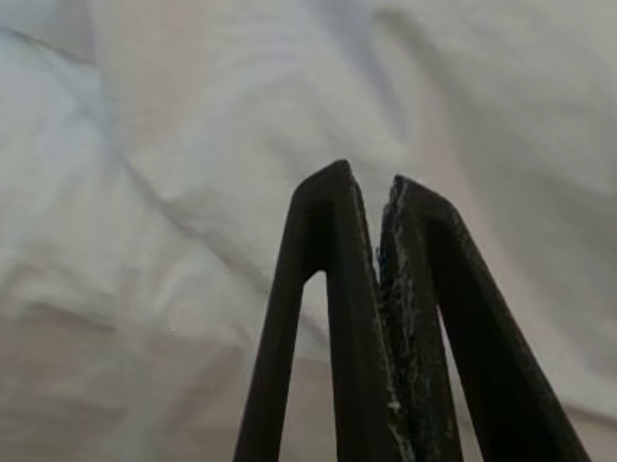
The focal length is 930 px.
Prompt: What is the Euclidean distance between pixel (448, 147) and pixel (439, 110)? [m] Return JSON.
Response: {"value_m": 0.016}

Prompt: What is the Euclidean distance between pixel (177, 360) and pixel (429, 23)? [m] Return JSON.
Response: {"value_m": 0.189}

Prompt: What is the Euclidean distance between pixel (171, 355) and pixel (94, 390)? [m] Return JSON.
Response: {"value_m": 0.050}

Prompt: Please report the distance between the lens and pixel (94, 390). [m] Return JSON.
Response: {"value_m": 0.453}

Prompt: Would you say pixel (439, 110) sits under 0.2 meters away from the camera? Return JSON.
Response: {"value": false}

